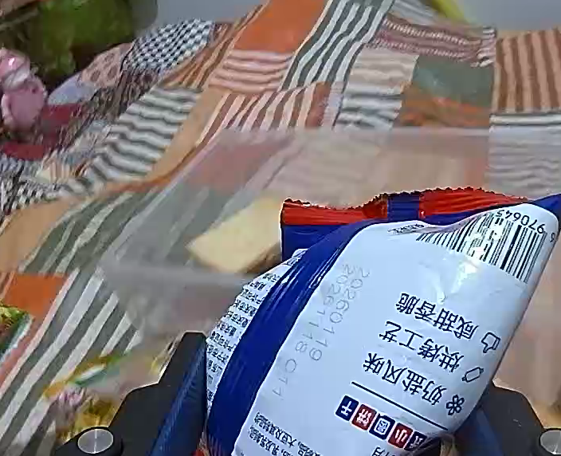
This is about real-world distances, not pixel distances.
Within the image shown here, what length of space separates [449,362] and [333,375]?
0.070 ft

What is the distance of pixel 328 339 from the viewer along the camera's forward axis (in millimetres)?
93

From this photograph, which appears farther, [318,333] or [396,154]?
[396,154]

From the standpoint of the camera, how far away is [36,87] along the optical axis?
1068 millimetres

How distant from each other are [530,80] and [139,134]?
0.55 meters

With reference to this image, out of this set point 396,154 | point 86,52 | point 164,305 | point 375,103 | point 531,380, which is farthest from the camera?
point 86,52

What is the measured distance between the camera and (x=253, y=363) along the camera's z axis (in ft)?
0.33

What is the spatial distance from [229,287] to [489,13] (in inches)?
60.89

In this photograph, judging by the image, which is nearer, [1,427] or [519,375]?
[519,375]

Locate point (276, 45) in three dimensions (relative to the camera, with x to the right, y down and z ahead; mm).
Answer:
(-10, -290, 750)

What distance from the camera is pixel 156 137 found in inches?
26.19

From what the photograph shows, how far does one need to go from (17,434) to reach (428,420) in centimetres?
30.9

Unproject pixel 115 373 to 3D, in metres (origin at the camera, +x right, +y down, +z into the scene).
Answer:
(-0.086, 0.075, 0.238)

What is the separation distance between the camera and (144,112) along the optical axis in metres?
0.70

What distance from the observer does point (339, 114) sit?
600mm

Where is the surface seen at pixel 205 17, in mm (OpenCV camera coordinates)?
(-294, -794, 1745)

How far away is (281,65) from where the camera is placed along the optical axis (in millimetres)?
716

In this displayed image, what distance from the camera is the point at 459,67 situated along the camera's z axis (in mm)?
627

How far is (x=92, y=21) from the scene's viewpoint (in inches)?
62.13

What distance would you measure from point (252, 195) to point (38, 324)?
0.22 m

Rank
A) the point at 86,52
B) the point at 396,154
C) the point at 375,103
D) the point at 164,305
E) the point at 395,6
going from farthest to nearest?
the point at 86,52
the point at 395,6
the point at 375,103
the point at 396,154
the point at 164,305

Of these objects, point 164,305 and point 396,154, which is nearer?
point 164,305
